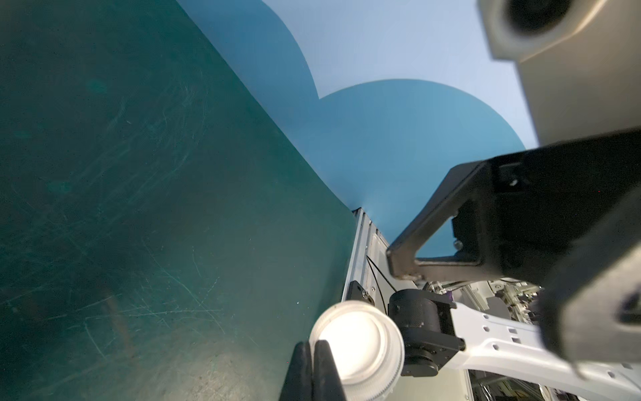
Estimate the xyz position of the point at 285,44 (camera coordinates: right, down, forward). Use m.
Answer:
(-0.052, -0.271, 0.376)

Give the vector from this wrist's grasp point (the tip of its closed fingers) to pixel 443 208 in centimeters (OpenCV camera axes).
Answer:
(6.5, -5.5, 2.0)

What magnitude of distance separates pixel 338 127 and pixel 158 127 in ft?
0.950

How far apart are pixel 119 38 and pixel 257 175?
0.210m

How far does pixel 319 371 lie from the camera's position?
0.075 m

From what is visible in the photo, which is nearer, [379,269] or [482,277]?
[482,277]

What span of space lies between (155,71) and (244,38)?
17.7 centimetres

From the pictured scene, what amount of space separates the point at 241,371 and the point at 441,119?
1.443 feet

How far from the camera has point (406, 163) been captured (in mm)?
438

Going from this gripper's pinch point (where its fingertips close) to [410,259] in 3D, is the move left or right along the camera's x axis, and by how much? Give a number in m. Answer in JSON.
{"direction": "right", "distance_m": 0.047}

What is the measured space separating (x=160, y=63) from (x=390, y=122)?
35.1 centimetres

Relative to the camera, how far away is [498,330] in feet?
0.881

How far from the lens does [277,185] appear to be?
363 millimetres

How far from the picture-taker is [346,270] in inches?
16.31

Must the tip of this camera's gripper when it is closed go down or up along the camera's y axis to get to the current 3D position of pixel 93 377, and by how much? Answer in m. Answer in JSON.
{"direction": "down", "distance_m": 0.050}

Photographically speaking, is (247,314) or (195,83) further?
(195,83)

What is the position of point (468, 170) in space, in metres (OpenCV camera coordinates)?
(0.085, -0.025, 0.124)

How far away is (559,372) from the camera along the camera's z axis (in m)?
0.244

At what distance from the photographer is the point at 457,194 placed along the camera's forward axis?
118mm

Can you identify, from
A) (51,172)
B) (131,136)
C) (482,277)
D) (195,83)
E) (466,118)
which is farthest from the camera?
(466,118)

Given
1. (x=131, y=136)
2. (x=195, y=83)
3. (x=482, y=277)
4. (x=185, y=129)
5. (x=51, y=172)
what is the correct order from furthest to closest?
(x=195, y=83), (x=185, y=129), (x=131, y=136), (x=51, y=172), (x=482, y=277)

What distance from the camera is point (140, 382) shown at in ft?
0.549

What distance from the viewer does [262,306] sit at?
0.264m

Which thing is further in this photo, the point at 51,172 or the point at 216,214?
the point at 216,214

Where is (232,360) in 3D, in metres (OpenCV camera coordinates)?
(-0.081, 0.129, 0.219)

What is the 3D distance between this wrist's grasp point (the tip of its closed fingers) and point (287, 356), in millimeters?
199

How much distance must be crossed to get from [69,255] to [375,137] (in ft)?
1.392
